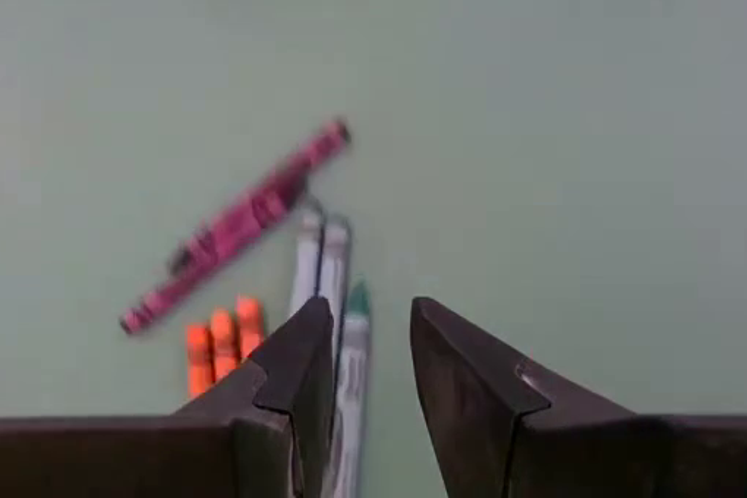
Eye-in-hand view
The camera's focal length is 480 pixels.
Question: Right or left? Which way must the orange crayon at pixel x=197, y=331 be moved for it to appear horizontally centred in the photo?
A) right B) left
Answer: A)

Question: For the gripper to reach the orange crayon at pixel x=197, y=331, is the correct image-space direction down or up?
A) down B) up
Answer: A)

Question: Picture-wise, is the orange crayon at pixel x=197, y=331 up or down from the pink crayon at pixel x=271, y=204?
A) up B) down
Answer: B)

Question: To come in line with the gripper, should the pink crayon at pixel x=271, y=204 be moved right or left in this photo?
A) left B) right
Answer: B)

